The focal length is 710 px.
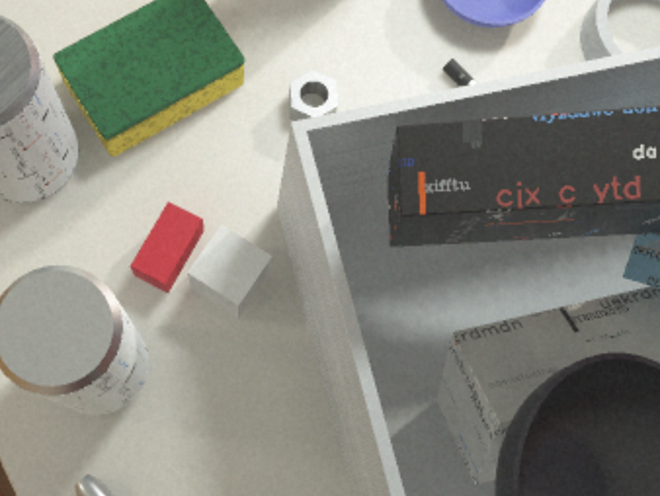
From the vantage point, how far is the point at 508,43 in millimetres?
562

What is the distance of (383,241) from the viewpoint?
19.60 inches

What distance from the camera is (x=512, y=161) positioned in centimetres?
32.9

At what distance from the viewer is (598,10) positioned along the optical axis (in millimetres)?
551

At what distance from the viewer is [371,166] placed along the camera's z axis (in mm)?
461

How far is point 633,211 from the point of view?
346 millimetres

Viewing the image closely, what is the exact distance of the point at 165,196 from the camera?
1.607 feet

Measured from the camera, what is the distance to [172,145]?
50.2cm
